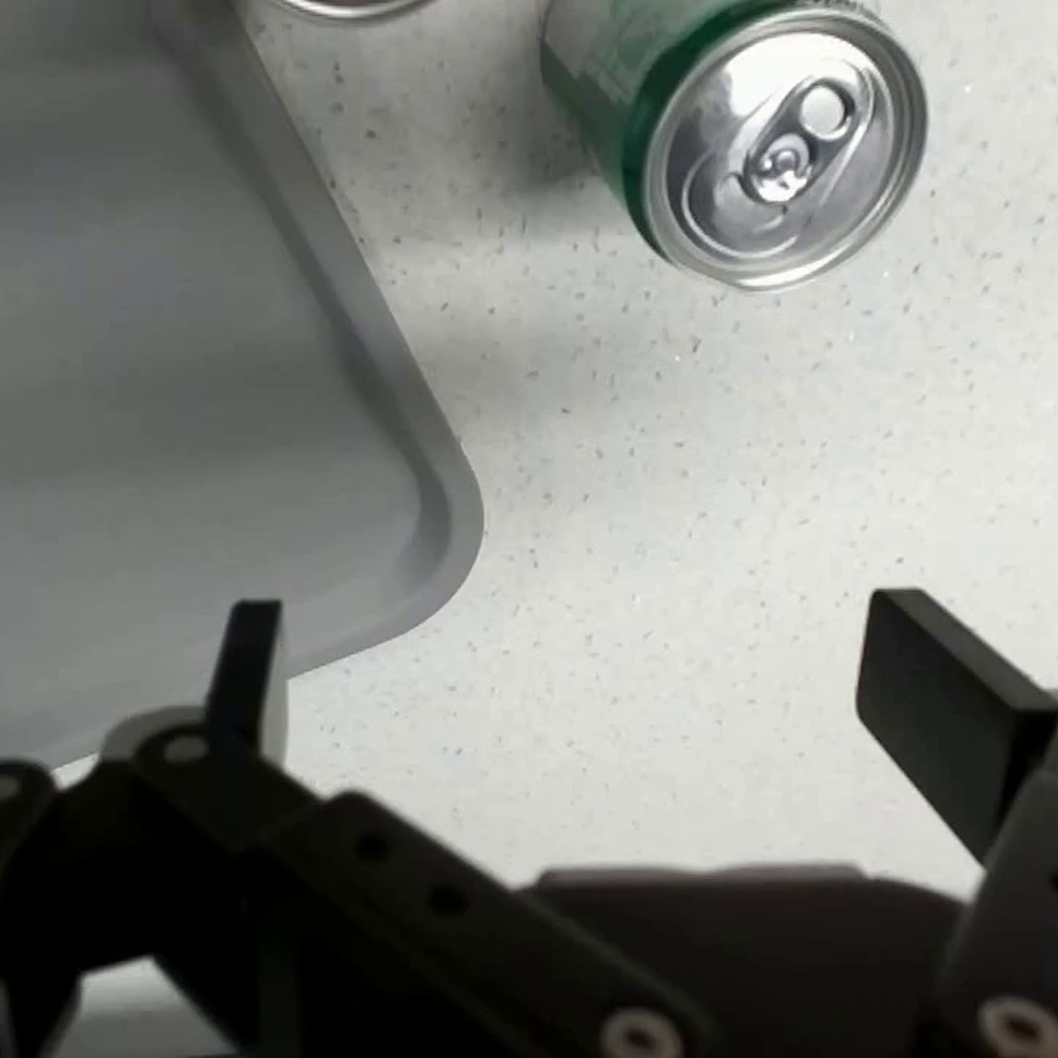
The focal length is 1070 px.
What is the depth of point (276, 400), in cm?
34.8
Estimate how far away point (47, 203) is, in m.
0.304
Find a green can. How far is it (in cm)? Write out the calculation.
Position in the image: (745, 100)
Edges: (585, 144), (923, 144)
Size in pixels = 923 − 585 = 338 px
Actual size ≈ 6.5 cm
Depth = focal length × actual size ÷ size in pixels = 1070 × 6.5 ÷ 338 = 20.6 cm
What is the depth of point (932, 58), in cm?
29.6
